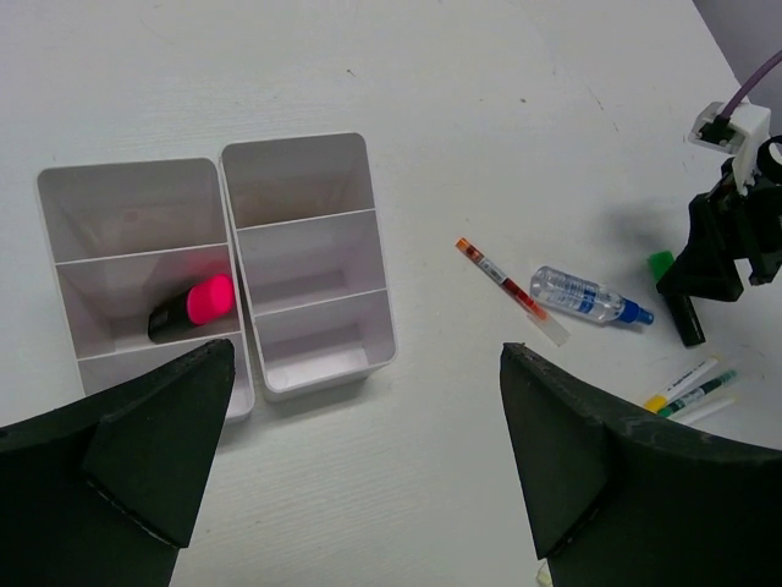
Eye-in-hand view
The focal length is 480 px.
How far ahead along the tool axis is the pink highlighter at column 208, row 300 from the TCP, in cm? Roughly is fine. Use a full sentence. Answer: For the fingertips to be even with the pink highlighter at column 208, row 300, the arm must advance 11 cm.
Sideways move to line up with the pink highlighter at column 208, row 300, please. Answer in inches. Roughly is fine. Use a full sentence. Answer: Seen from the wrist camera, the pink highlighter at column 208, row 300 is offset from the fingertips by 4 in to the left.
